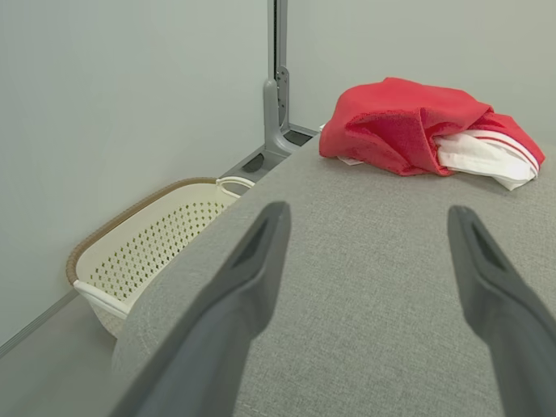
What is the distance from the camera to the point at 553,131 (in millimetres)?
765

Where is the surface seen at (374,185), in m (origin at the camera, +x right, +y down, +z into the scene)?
(0.101, -0.024, 0.404)

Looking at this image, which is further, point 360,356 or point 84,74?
point 84,74

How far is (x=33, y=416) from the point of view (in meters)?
0.56

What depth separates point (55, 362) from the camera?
0.61 metres

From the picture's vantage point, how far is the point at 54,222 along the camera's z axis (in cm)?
60.5

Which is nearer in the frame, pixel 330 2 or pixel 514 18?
pixel 514 18

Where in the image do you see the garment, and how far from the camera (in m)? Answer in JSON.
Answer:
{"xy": [397, 125], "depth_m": 0.373}

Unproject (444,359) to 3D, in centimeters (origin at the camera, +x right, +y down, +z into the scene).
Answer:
(11.2, 10.4, 25.4)

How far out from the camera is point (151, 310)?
33.0 cm

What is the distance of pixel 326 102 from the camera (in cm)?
104.6

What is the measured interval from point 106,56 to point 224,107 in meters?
0.28

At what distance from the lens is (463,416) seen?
0.756ft

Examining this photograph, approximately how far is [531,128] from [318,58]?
0.55 m

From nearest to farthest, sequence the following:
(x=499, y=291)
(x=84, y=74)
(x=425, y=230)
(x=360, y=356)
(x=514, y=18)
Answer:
1. (x=499, y=291)
2. (x=360, y=356)
3. (x=425, y=230)
4. (x=84, y=74)
5. (x=514, y=18)

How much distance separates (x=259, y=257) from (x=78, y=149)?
585 mm

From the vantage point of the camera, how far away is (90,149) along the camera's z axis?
61.2cm

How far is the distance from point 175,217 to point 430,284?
1.848 ft
